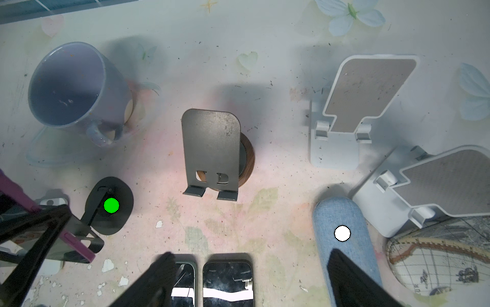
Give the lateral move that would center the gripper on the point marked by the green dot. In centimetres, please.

22.0 to the left

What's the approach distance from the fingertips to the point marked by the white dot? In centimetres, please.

8.9

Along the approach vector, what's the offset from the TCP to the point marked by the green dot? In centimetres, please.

15.9

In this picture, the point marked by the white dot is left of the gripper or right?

right

